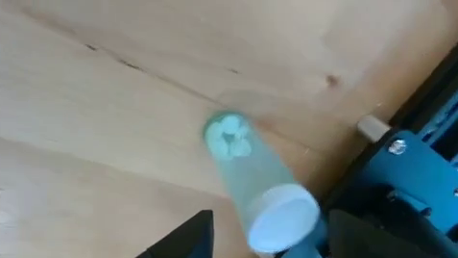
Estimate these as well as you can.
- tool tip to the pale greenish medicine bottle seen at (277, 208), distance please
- 1.0 centimeters
